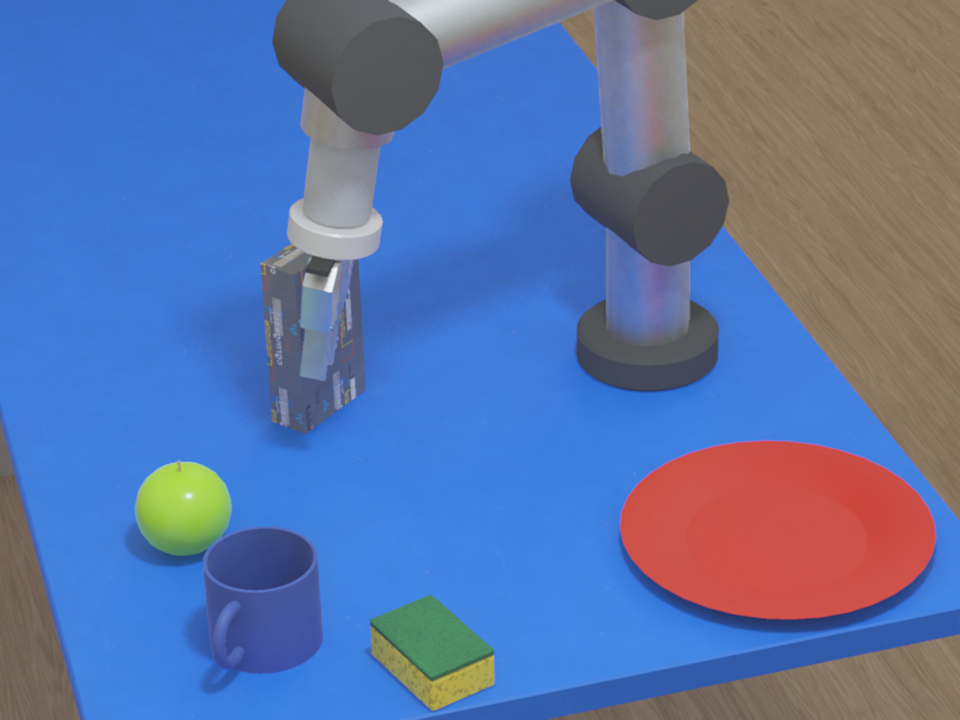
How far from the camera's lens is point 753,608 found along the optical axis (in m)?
2.173

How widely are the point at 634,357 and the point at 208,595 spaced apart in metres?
0.533

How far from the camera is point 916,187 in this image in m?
4.497

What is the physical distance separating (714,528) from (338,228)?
41.0 cm

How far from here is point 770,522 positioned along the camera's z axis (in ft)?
7.531

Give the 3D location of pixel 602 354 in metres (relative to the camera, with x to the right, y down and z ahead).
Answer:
(0.114, -0.005, 2.487)

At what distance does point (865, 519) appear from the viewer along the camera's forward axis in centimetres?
229.3

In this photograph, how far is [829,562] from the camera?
2.243 meters

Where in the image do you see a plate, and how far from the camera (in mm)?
[777,529], 2286 mm

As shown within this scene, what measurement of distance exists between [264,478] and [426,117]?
74.0 cm

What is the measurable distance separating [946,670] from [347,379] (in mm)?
1202

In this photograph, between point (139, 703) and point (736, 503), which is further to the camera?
point (736, 503)

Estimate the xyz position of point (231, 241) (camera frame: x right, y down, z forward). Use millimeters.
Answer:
(-256, -122, 2763)

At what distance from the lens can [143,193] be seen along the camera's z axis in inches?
112.63

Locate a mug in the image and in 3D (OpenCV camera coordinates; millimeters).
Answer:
[263, 616], at (-170, 202, 2109)

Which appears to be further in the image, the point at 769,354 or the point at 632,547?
the point at 769,354

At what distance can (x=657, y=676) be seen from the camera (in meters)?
2.135

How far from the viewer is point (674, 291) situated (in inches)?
97.33
